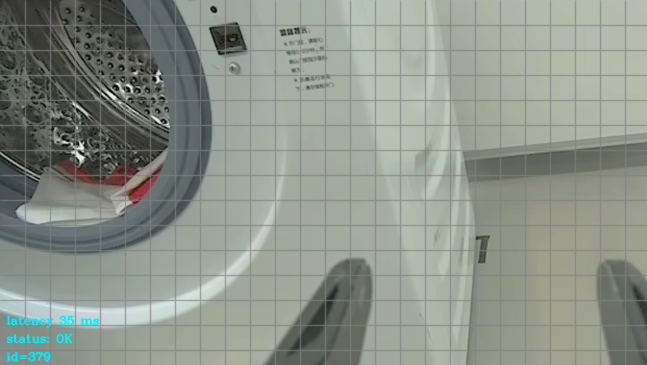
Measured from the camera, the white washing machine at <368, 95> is four hundred sixty millimetres away.
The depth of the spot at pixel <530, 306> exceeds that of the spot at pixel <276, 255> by two hundred sixty-four millimetres.
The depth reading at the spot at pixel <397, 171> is five hundred six millimetres.
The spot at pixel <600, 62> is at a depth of nine hundred seventy-nine millimetres.
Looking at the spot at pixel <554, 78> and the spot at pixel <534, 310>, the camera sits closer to the spot at pixel <534, 310>.
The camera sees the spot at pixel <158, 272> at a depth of six hundred four millimetres.
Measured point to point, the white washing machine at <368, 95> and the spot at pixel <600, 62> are six hundred ninety-five millimetres apart.
